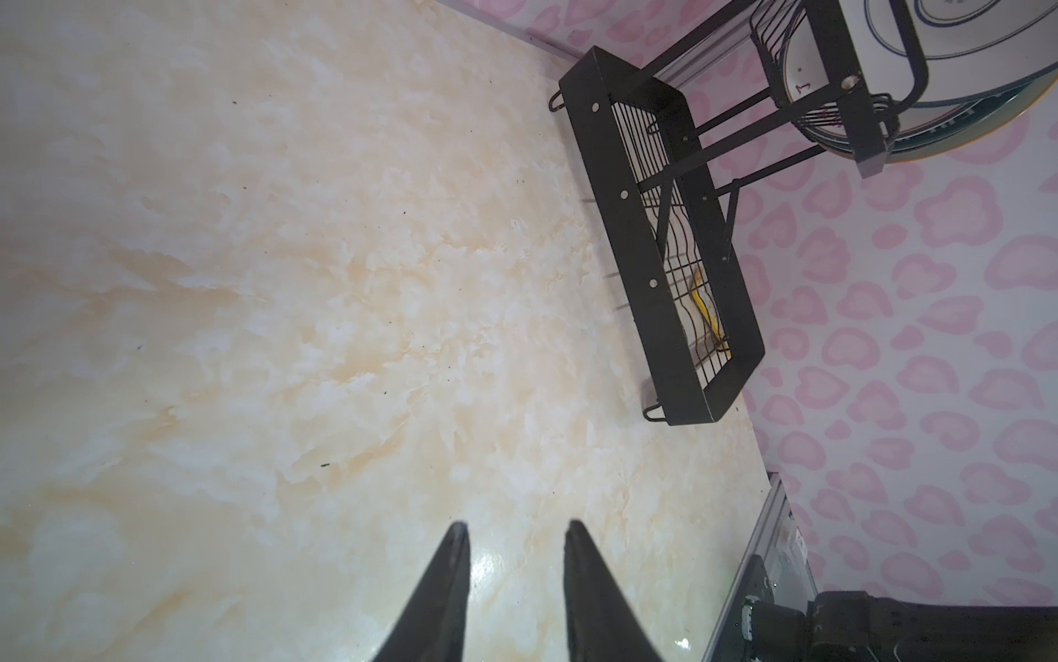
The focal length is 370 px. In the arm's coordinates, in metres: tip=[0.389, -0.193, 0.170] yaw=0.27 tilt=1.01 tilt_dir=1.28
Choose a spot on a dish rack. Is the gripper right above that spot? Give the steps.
Dish rack: at (624, 189)
Going straight down, the gripper lands at: (324, 504)
Gap right in the image ≈ 0.239 m
Gap up in the image ≈ 0.282 m
Image right, in the arm's axes = (cos(yaw), sin(yaw)) = (cos(0.27), sin(0.27)) = (0.964, 0.267)
Image up, in the arm's axes = (-sin(yaw), cos(yaw)) = (-0.267, 0.964)
Move = gap right * image right + gap up * image up = 0.239 * (0.964, 0.267) + 0.282 * (-0.267, 0.964) = (0.155, 0.336) m
New position = tip + move = (0.389, -0.193) + (0.155, 0.336) = (0.544, 0.143) m
Distance to move = sqrt(0.155^2 + 0.336^2) = 0.370 m
Lined up (within 0.02 m)? 0.370 >= 0.02, so no
